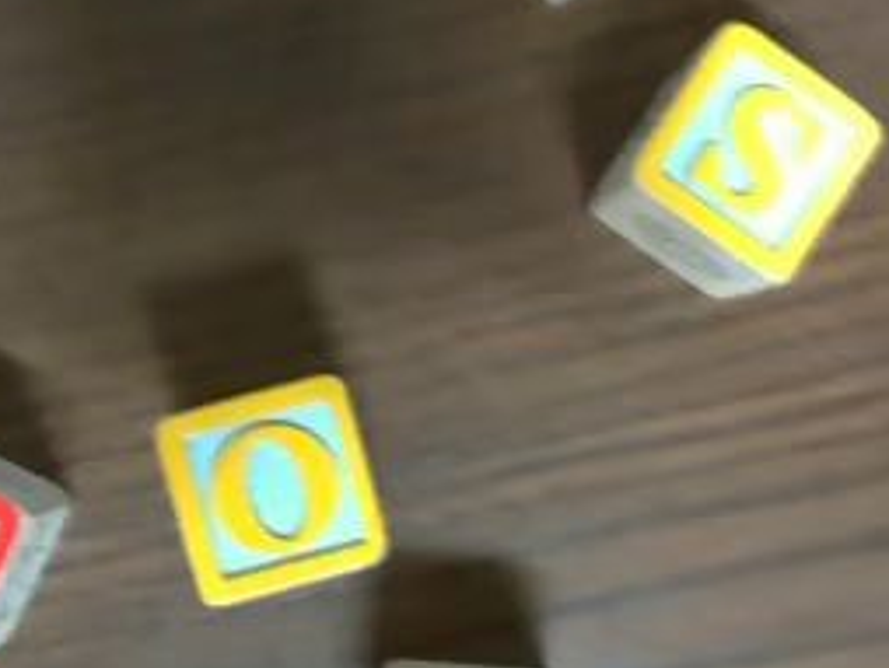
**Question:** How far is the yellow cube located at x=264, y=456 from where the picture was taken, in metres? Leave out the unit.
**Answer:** 0.172

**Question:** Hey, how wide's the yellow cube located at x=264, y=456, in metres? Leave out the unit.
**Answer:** 0.029

